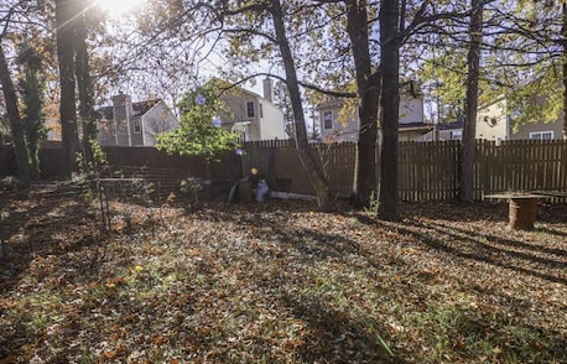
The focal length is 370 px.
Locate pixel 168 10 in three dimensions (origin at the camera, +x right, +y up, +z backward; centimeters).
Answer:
(-242, 361, -815)

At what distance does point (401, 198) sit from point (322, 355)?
28.8 feet

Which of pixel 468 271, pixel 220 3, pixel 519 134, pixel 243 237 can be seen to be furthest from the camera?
pixel 519 134

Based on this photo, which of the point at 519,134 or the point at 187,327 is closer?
the point at 187,327

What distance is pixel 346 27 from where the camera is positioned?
979cm

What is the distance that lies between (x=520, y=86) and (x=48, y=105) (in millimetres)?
27060

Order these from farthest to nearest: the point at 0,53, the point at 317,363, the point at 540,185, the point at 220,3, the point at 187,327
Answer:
the point at 0,53 → the point at 540,185 → the point at 220,3 → the point at 187,327 → the point at 317,363

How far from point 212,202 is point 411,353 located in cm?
878

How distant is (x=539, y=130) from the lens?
74.9 ft

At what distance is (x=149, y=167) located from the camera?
1644 centimetres

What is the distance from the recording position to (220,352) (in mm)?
2904

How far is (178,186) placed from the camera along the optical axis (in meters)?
12.7

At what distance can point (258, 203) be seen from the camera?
10884 millimetres

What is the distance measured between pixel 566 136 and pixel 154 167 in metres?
15.6

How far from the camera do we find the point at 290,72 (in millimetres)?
9201

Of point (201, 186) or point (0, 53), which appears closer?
point (201, 186)

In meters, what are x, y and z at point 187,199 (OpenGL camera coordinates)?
(-2.94, -0.57, -11.45)

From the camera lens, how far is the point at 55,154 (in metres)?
20.1

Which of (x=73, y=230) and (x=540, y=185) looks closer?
(x=73, y=230)

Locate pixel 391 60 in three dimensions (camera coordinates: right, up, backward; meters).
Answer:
(2.04, 2.28, -7.17)

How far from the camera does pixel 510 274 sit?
4679mm

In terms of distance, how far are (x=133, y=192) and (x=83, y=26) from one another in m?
7.05

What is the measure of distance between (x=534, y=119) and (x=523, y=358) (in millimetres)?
14444
